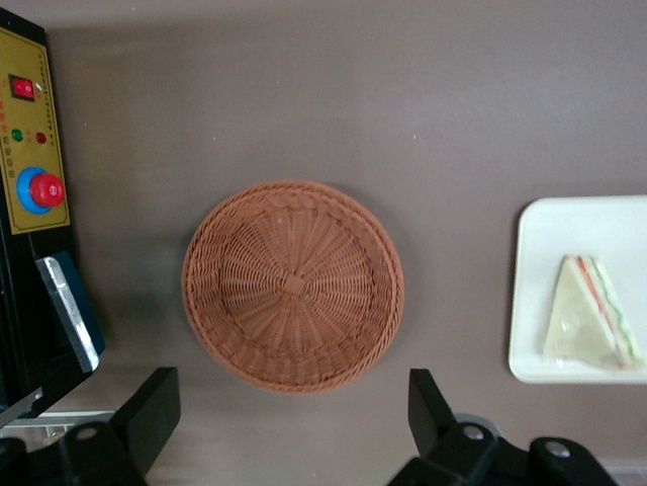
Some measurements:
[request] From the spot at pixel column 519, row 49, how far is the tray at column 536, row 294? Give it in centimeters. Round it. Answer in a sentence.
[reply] The spot at pixel column 519, row 49 and the tray at column 536, row 294 sit about 32 cm from each other.
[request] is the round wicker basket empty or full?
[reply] empty
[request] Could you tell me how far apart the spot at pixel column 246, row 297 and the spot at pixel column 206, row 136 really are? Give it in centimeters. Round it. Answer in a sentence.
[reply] The spot at pixel column 206, row 136 lies at a distance from the spot at pixel column 246, row 297 of about 23 cm.
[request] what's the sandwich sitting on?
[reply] the sandwich is on a white tray.
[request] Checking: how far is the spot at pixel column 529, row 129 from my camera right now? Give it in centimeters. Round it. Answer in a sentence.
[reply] In this image, the depth of the spot at pixel column 529, row 129 is roughly 50 cm.
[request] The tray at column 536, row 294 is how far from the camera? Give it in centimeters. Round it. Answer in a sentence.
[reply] The image puts the tray at column 536, row 294 at a depth of 54 cm.
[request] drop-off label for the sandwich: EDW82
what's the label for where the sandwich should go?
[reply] EDW82
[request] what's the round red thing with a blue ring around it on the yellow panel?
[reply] a red button
